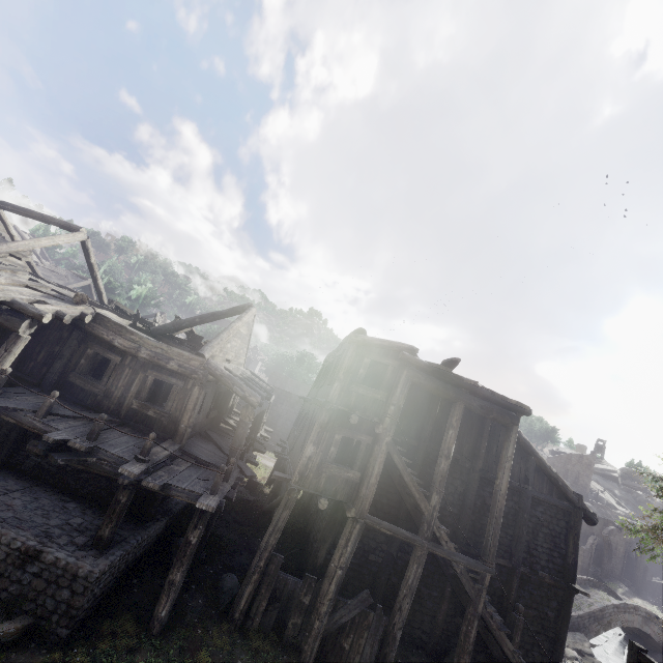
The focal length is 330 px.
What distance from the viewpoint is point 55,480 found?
431 inches

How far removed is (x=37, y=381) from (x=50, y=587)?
657 centimetres

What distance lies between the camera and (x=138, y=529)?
10.4 m

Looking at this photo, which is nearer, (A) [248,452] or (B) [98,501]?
(B) [98,501]

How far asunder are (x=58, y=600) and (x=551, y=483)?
1706cm

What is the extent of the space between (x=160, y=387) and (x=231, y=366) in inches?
123

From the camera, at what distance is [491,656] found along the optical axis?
12328 millimetres

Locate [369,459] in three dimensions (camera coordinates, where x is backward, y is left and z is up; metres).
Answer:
(-11.20, -1.28, -4.32)

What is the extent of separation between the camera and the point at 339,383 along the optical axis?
1161 cm

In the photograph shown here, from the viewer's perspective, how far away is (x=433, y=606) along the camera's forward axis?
40.8 feet

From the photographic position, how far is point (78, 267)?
168 feet

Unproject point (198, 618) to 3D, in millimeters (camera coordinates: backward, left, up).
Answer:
(-9477, 3805, -8218)

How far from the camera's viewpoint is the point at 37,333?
11.7 metres

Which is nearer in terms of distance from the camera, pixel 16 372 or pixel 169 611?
pixel 169 611

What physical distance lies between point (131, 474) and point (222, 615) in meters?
5.29

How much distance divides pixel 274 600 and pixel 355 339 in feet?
28.0

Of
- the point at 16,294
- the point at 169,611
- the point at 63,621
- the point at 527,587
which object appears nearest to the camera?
the point at 63,621

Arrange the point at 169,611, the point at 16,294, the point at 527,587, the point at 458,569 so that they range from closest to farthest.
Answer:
the point at 169,611 < the point at 16,294 < the point at 458,569 < the point at 527,587

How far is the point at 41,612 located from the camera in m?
7.58

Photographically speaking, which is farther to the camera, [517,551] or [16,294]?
[517,551]

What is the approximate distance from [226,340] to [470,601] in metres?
12.6

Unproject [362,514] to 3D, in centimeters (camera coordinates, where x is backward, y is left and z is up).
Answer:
(-1063, -98, -586)

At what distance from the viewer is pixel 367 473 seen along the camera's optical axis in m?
11.0
